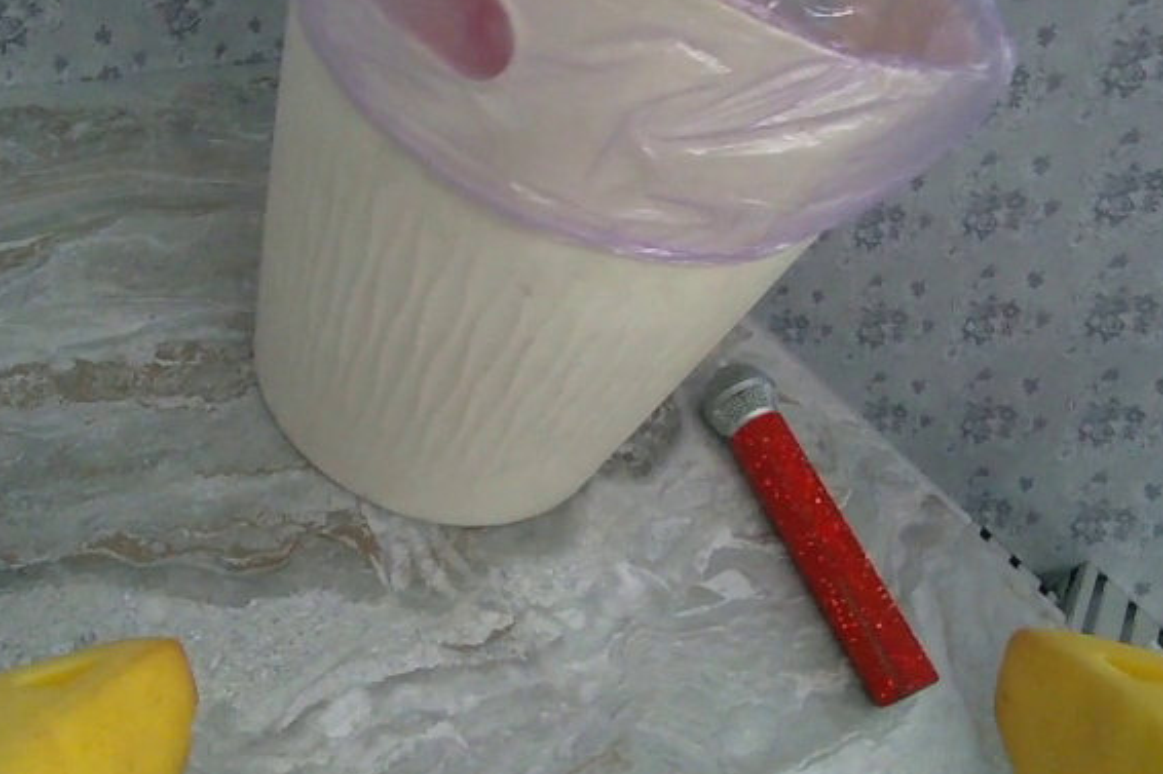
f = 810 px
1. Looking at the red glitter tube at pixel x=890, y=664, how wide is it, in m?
0.039m
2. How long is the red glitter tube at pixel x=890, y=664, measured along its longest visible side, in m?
0.225m
